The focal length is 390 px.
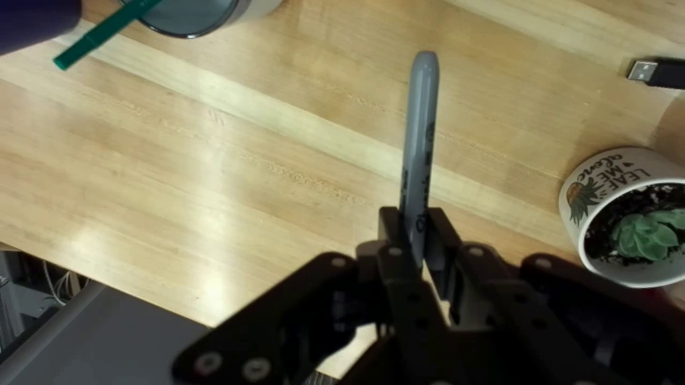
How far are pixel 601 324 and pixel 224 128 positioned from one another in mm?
284

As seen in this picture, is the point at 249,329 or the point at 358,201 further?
the point at 358,201

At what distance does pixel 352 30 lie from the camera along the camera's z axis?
26.6cm

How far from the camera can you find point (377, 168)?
0.312 metres

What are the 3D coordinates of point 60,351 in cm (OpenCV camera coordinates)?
(-82.1, 46.0, 114.3)

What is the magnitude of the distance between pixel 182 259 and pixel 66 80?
0.622 feet

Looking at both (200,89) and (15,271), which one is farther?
(15,271)

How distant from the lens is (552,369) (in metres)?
0.072

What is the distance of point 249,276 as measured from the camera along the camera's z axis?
15.60 inches

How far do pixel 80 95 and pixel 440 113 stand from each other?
295 millimetres

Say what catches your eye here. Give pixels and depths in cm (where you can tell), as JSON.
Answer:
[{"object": "marker", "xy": [420, 129], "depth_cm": 14.7}, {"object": "USB cable", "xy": [661, 72]}]

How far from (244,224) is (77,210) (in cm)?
17.9

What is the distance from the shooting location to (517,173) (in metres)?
0.293

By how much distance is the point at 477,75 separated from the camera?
0.870 feet

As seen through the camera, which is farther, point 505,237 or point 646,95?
point 505,237

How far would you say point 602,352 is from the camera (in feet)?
0.325

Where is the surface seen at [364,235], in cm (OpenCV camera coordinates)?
(1.8, 3.7, 34.5)

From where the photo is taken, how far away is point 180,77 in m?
0.304
